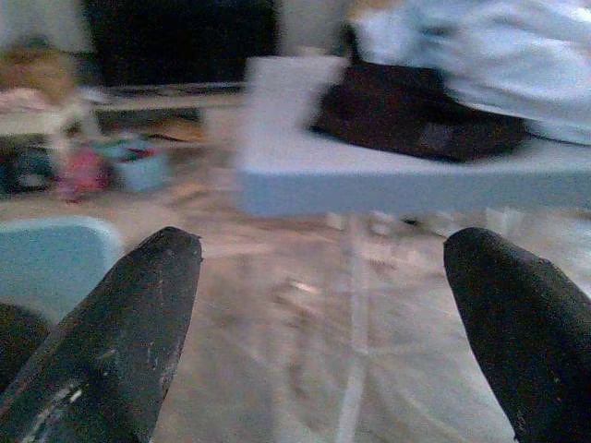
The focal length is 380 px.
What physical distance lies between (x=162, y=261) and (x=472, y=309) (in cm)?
7.1

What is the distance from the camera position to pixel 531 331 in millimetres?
67

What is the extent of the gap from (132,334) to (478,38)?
17.62 inches

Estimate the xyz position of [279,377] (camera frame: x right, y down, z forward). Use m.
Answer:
(-0.043, 0.414, 0.967)

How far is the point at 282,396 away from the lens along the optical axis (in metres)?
0.93

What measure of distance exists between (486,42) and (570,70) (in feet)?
0.28

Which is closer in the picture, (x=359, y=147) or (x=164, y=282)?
(x=164, y=282)

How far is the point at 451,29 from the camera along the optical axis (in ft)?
1.45

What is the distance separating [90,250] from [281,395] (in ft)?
2.16

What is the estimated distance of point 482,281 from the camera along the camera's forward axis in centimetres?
8.4

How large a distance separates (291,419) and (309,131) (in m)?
0.75

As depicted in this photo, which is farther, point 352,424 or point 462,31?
point 352,424

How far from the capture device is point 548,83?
0.35 metres

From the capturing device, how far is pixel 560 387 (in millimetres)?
61

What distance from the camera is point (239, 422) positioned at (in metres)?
0.87

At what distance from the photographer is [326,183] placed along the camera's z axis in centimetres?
31.4

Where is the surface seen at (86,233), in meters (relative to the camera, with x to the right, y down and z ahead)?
(-0.246, 0.019, 0.439)

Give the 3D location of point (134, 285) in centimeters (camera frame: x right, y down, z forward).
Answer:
(-2.9, 1.3, 6.8)

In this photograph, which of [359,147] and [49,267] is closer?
[359,147]

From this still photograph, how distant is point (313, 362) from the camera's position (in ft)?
3.29

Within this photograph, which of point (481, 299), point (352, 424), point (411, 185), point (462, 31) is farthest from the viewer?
point (352, 424)

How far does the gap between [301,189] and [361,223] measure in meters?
0.51

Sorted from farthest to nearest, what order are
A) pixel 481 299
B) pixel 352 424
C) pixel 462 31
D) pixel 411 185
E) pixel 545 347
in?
pixel 352 424, pixel 462 31, pixel 411 185, pixel 481 299, pixel 545 347
